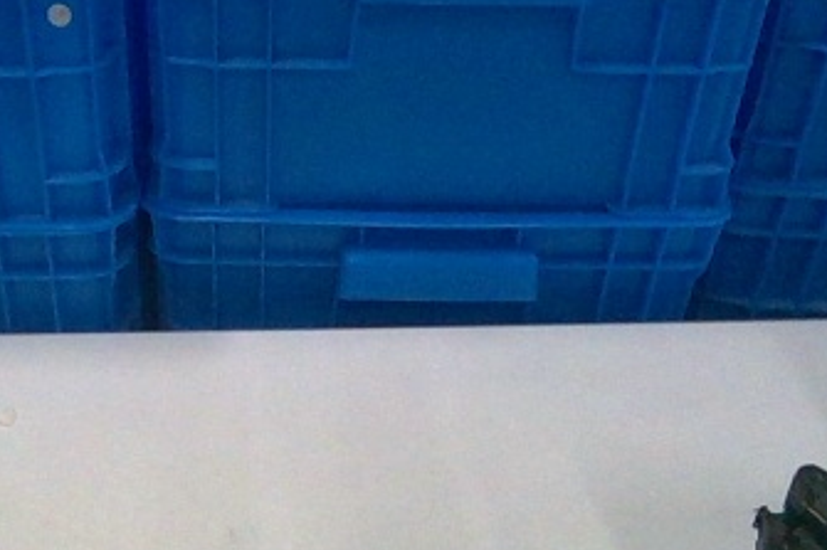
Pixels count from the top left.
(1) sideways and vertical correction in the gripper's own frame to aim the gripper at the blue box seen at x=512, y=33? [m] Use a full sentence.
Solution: Aligning the claw with the blue box seen at x=512, y=33 in the gripper's frame takes 0.108 meters to the right and 0.063 meters down.
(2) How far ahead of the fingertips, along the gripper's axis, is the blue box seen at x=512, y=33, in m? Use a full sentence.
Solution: The forward distance from the fingertips along the approach axis to the blue box seen at x=512, y=33 is 0.400 meters.
